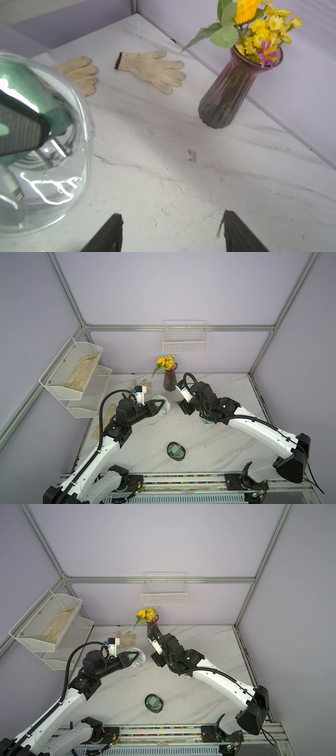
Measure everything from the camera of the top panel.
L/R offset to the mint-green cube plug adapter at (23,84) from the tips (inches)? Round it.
3 inches left
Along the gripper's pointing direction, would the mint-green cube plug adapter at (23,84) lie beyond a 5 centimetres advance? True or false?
false
